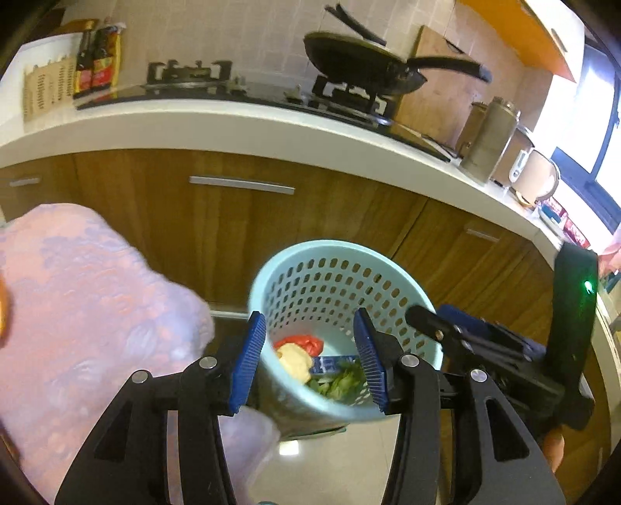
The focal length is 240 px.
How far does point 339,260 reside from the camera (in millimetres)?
394

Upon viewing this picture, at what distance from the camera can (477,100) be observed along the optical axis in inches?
25.99

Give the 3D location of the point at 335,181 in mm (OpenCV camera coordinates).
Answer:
(35, -107, 325)

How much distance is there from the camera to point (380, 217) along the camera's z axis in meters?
0.383

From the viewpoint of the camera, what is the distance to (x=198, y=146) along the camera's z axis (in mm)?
247

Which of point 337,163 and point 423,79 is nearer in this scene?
point 337,163

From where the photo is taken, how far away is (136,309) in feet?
0.506

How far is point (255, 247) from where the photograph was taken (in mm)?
398

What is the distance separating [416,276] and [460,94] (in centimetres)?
79.2

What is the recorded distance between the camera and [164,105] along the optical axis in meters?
0.224

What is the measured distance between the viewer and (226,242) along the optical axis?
15.04 inches

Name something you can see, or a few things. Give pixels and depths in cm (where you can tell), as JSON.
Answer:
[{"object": "lilac patterned cloth", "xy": [78, 303]}, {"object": "black pan", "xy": [360, 65], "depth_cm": 36.0}]

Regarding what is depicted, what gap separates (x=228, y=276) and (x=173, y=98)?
0.337m

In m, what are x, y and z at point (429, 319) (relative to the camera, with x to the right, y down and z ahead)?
(0.087, 0.046, 0.155)

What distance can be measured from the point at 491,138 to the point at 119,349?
600 millimetres

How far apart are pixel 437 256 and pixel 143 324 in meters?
0.533

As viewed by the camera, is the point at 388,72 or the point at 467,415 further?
the point at 388,72

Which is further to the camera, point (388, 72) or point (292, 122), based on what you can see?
point (388, 72)
